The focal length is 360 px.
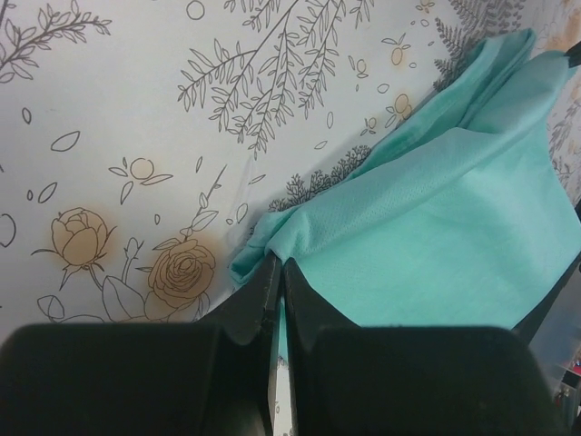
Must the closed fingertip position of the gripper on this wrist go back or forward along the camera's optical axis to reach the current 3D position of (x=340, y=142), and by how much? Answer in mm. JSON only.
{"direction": "forward", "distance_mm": 22}

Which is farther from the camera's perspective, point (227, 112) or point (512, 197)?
point (512, 197)

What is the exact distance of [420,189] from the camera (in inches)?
6.51

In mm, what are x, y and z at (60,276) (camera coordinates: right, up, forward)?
(-72, -18, 113)

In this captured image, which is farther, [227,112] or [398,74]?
[398,74]

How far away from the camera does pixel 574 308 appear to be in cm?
60.9

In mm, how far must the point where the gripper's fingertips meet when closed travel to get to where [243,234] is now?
20

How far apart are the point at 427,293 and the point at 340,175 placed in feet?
0.32

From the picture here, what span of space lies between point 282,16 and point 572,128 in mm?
374

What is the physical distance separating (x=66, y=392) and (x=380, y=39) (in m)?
0.18

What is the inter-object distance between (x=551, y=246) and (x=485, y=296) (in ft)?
0.25

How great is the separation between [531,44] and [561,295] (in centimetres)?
45.8

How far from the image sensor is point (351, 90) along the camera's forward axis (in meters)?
0.17

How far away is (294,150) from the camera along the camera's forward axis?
15.6 cm

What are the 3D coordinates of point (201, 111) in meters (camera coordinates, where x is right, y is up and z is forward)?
(-0.029, 0.039, 0.127)

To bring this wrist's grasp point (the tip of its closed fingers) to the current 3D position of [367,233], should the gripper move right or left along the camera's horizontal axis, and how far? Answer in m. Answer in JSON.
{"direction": "right", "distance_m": 0.043}

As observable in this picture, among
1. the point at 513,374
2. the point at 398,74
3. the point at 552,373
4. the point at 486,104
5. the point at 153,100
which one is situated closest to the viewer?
the point at 513,374

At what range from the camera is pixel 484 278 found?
9.23 inches

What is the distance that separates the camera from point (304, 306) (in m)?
0.09

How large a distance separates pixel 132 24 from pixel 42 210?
0.205 feet

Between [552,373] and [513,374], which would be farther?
[552,373]

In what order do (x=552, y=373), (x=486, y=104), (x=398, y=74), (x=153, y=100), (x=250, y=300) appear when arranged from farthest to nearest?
1. (x=552, y=373)
2. (x=486, y=104)
3. (x=398, y=74)
4. (x=153, y=100)
5. (x=250, y=300)

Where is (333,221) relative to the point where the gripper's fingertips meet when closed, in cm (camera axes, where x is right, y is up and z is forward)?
(2.3, 1.8, 0.4)

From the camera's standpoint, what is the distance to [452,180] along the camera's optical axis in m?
0.17

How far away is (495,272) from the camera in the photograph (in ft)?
0.78

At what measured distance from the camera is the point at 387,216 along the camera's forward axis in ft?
0.53

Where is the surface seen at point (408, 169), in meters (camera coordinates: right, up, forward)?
(0.059, 0.024, 0.166)
